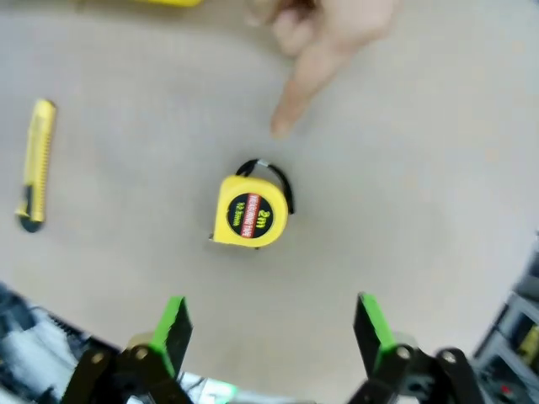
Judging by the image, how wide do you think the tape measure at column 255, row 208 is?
about 6.7 centimeters
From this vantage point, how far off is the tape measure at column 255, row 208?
about 24.7 centimeters
